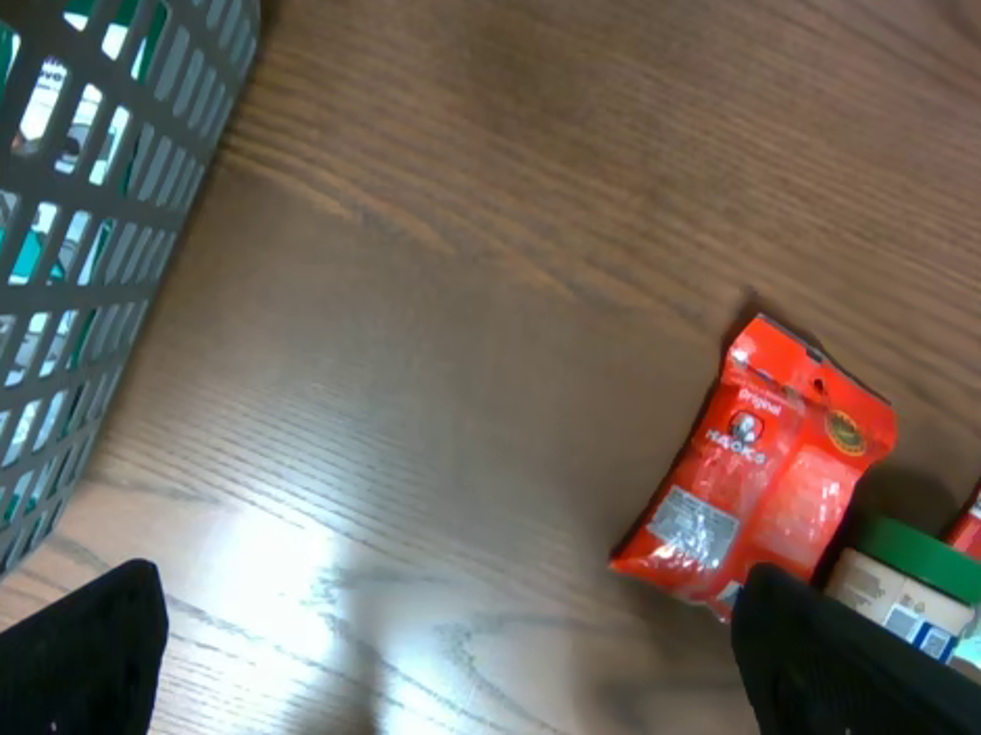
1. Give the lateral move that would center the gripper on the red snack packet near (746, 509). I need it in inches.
It's 6.7 inches to the right.
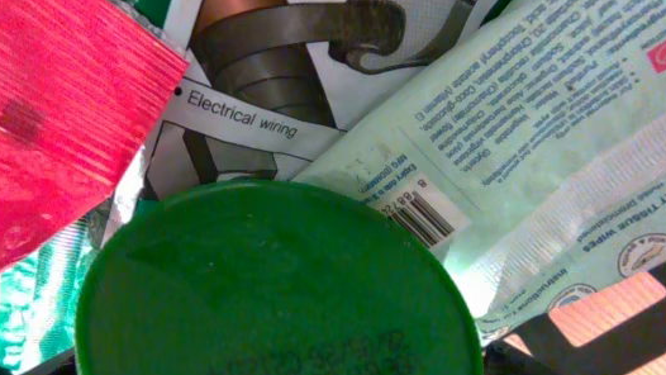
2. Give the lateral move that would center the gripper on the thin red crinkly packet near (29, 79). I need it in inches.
It's 1.5 inches to the left.
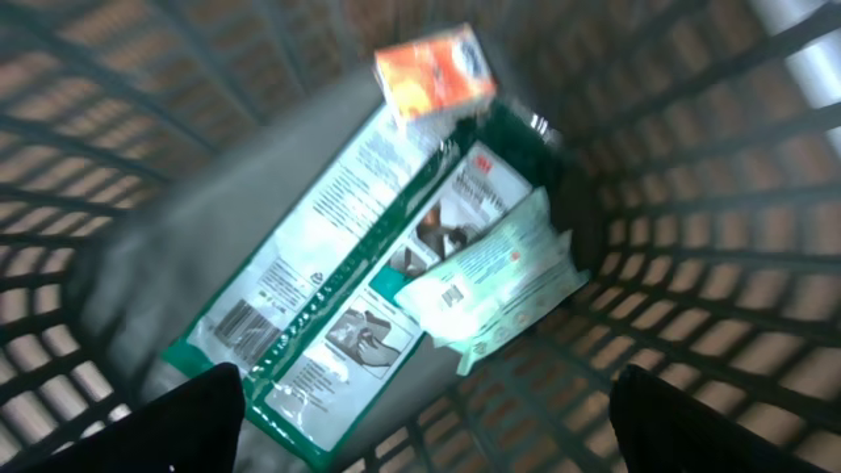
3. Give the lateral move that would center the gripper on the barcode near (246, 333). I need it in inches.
It's 4.7 inches to the left.
